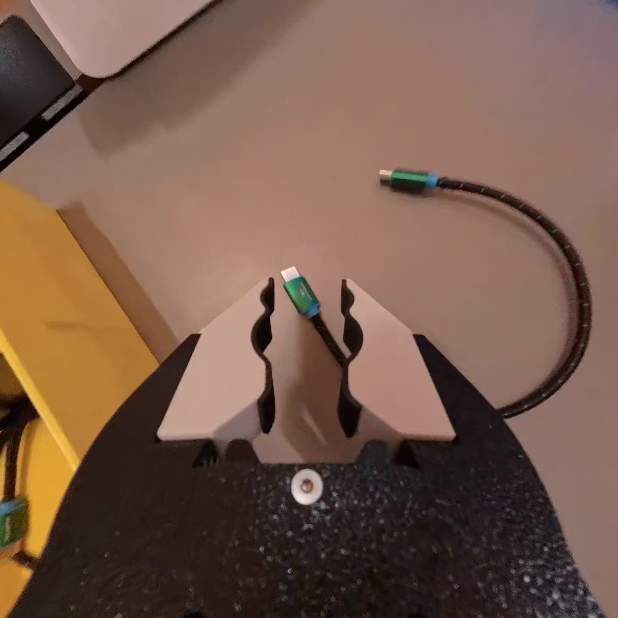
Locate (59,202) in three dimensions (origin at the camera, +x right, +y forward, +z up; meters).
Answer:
(-0.218, 0.227, 0.093)

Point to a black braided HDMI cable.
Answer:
(577, 270)

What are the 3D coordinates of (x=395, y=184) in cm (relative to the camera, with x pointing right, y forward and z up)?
(6.8, 20.5, 9.8)

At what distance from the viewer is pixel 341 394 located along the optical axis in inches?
3.18

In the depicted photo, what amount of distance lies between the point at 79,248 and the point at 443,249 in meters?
0.297

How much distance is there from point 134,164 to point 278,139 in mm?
127

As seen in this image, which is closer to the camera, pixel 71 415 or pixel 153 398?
pixel 153 398

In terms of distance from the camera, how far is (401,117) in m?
0.211

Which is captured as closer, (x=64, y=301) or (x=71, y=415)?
(x=71, y=415)

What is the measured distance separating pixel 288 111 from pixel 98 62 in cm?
17.6

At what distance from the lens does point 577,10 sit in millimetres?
206

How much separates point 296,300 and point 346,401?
130 millimetres

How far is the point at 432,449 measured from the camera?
0.060m

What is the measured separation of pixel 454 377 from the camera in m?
0.078

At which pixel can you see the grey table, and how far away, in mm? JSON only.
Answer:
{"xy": [301, 134], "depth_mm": 216}

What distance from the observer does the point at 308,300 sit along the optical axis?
0.644ft

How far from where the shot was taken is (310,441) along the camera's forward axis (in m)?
0.200

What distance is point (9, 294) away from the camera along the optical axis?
0.127 metres

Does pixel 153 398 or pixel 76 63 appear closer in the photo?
pixel 153 398
